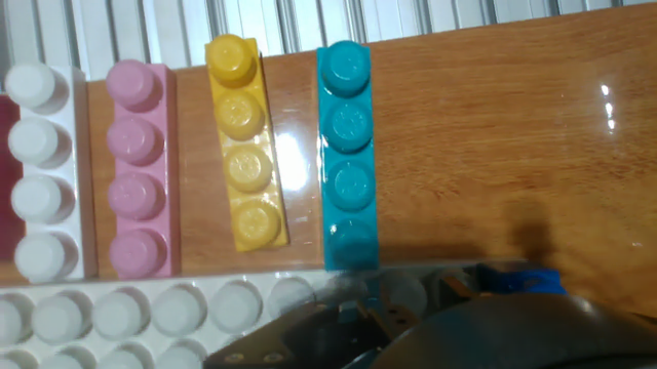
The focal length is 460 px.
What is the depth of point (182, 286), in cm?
26.4
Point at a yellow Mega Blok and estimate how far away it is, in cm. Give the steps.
Location: (242, 118)
Opposite edges: (229, 35), (263, 246)
Size in the image = √((263 - 229)² + (246 - 35)²) = 214 px
Actual size ≈ 12.2 cm
Distance from the camera = focal length · actual size / size in the image = 460 · 12.2 / 214 = 26.2 cm
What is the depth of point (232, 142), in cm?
27.4
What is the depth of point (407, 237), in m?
0.302
